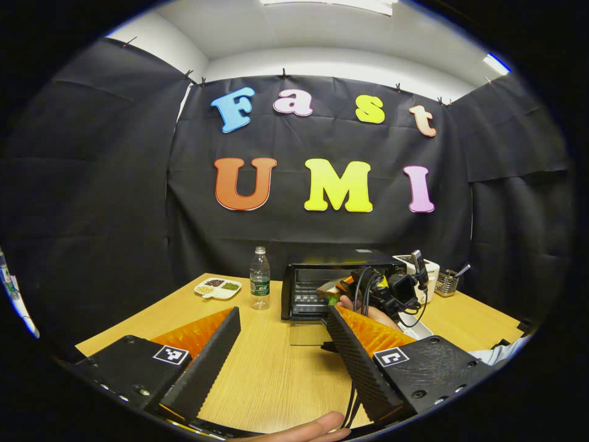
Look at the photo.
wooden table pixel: (266, 368)
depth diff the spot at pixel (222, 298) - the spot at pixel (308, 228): -0.36 m.
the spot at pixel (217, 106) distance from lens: 0.87 m.
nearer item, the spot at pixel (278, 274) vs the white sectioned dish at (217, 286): The white sectioned dish at (217, 286).
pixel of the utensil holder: (447, 283)
